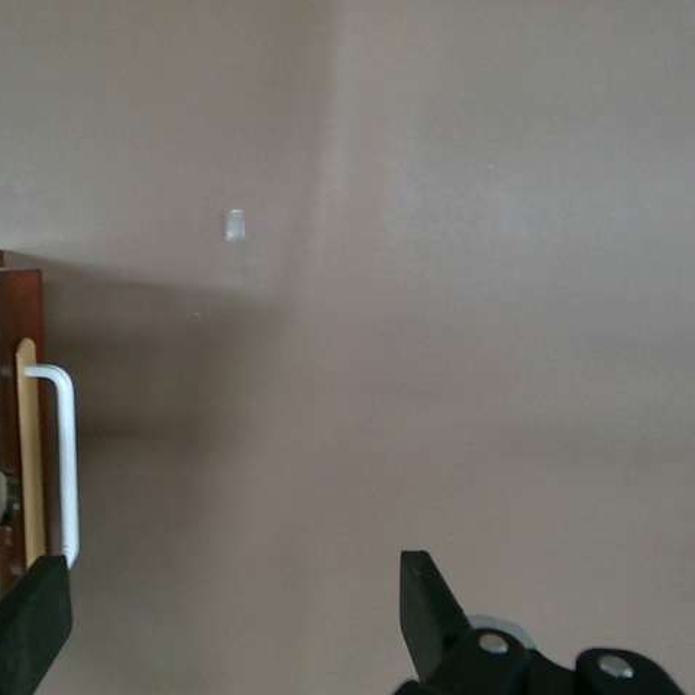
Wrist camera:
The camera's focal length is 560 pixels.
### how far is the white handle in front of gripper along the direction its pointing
about 10.4 inches

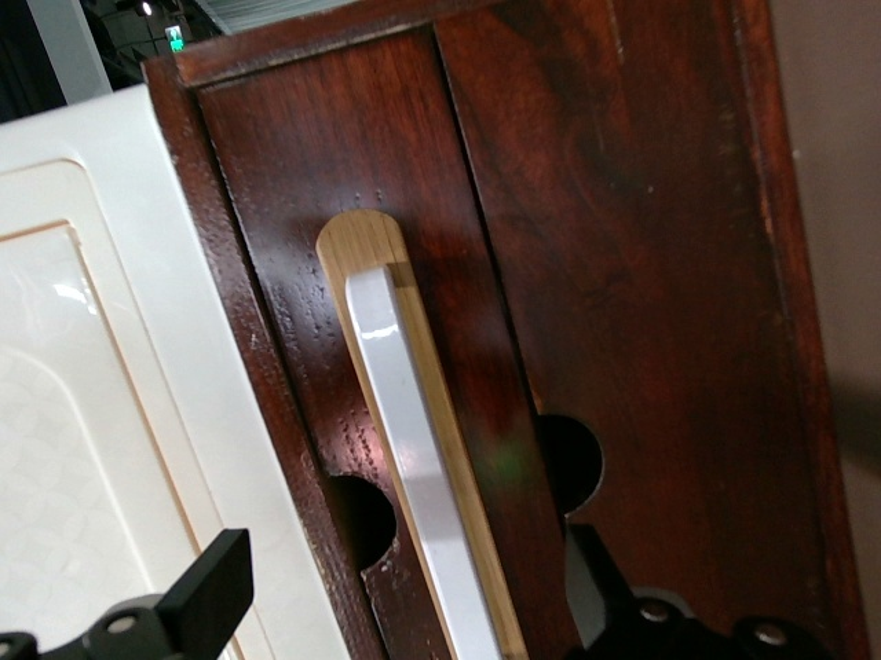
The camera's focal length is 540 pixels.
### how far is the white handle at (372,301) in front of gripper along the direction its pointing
about 0.2 inches

